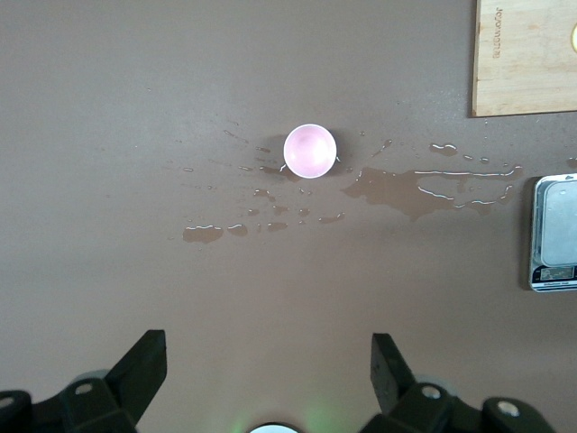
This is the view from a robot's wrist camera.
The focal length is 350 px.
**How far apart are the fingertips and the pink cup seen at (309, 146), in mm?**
411

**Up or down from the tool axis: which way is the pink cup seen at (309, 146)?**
up

